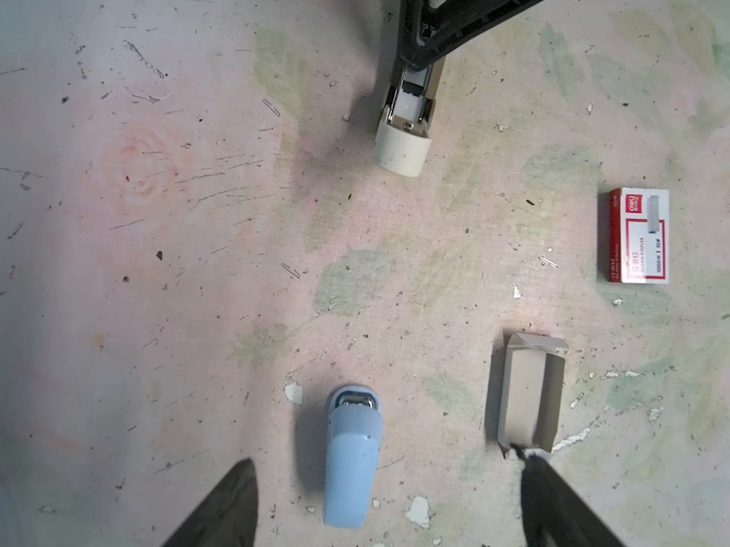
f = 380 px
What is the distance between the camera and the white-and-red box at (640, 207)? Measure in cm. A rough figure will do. 22cm
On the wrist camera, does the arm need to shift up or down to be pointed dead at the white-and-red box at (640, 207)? up
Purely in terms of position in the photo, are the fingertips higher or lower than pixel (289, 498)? higher
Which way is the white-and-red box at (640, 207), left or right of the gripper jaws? right
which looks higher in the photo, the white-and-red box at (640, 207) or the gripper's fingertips the white-and-red box at (640, 207)
